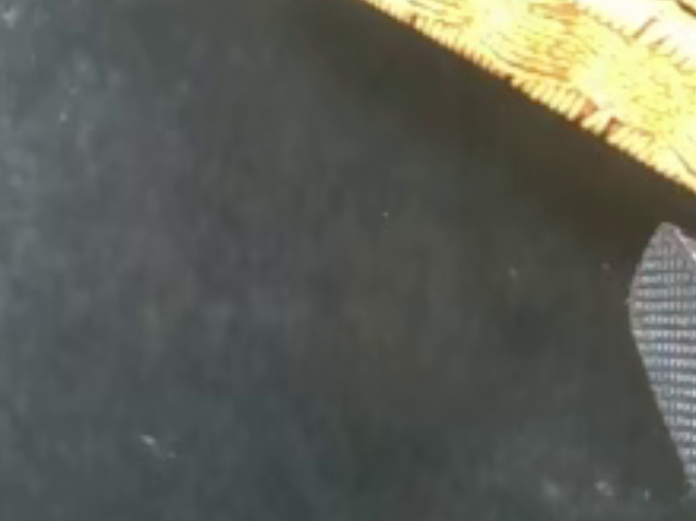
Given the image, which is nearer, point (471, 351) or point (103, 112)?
point (471, 351)

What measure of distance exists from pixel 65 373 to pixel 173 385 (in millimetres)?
33

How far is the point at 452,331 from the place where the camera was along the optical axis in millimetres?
284

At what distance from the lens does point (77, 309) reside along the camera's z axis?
11.59 inches

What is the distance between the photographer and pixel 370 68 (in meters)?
0.307

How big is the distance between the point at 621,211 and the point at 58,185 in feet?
0.524

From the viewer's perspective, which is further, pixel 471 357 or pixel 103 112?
pixel 103 112

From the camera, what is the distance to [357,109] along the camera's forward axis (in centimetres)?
30.4

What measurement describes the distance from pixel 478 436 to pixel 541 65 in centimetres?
9.8

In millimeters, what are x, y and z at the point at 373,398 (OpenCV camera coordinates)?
(6, 37, 280)

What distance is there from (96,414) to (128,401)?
10 mm

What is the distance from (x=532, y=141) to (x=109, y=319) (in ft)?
0.420

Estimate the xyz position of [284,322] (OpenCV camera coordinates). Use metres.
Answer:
(-0.019, 0.017, 0.288)

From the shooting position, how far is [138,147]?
1.007 feet

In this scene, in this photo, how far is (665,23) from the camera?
23.1cm

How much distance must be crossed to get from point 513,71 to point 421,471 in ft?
0.364

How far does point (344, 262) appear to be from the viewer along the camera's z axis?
292mm

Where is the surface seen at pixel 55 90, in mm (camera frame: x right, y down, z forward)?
(-91, -53, 314)

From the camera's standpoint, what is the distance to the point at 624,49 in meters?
0.245

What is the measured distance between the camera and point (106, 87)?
0.313 meters
